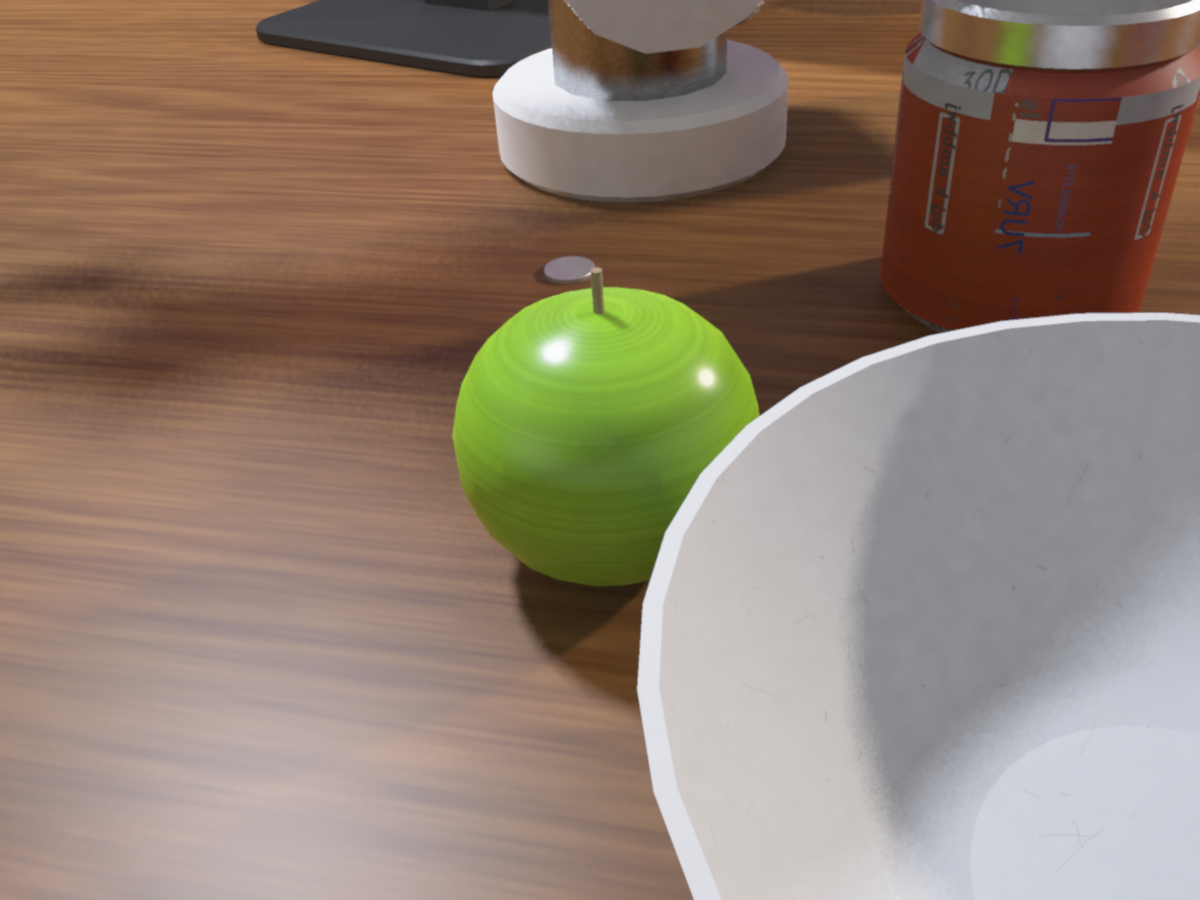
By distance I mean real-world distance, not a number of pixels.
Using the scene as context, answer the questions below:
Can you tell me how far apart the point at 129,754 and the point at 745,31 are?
0.561 meters

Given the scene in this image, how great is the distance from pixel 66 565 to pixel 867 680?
0.676 ft

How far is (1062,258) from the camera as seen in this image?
1.018 ft

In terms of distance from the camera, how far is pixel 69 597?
0.878ft

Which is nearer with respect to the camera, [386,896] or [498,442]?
[386,896]

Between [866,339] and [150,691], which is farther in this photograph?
[866,339]

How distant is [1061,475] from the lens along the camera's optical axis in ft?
0.746

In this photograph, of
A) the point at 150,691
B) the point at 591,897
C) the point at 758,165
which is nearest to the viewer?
the point at 591,897

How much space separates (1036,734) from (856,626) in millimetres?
42

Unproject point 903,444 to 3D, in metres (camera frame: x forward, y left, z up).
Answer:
(0.219, -0.063, 0.001)

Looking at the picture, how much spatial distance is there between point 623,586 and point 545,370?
6.4cm

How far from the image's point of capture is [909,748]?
0.674 ft

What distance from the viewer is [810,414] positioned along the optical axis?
204 millimetres

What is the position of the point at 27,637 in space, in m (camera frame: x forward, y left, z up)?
(0.257, 0.140, -0.046)

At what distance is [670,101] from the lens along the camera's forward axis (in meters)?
0.442

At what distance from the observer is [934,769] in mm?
204

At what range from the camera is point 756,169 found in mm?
455
